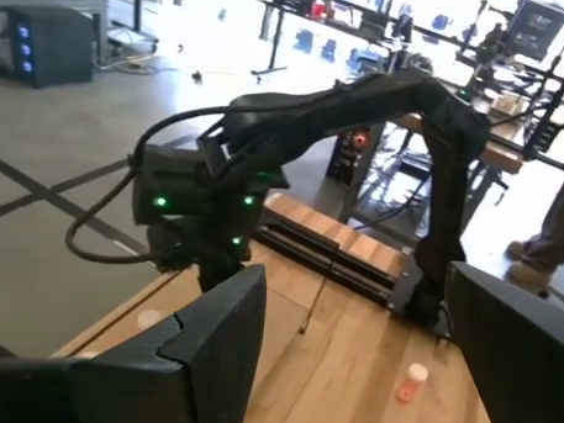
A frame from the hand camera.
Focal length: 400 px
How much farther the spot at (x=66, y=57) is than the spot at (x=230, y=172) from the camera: 9.5ft.
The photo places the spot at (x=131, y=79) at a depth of 12.2ft.
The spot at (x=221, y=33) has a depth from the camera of 16.0ft.
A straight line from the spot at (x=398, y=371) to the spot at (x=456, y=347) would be 0.5ft long.
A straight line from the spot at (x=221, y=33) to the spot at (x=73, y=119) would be 8.5ft long.
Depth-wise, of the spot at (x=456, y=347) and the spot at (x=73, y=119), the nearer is the spot at (x=456, y=347).
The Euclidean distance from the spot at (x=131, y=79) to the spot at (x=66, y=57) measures 1.8ft.
